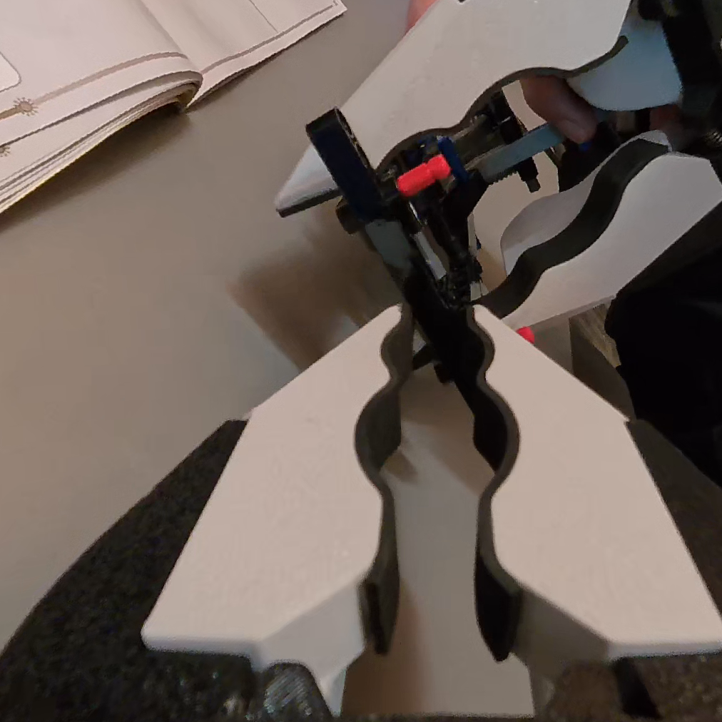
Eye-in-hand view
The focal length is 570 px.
Relative to the camera, the spot at x=188, y=439 sits at a depth of 14.5cm.
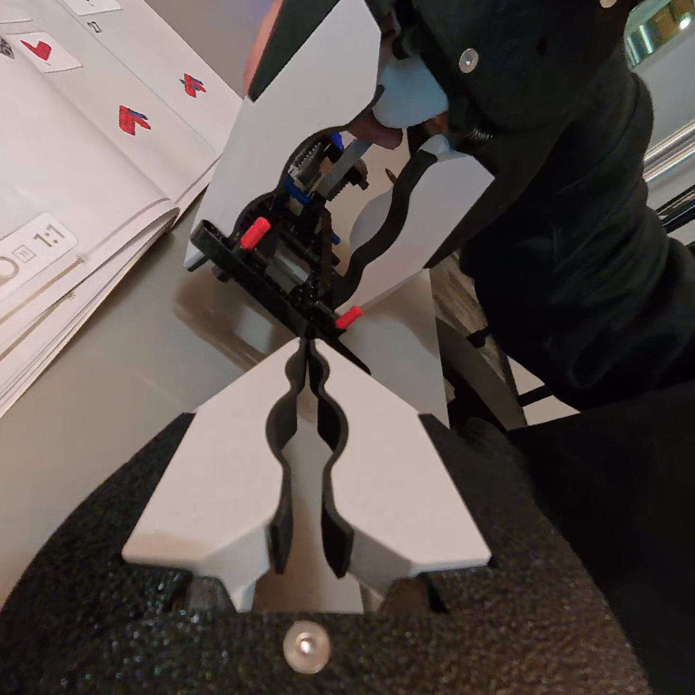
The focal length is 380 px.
Relative to the camera, the spot at x=469, y=361 sits at a depth of 52.6cm.
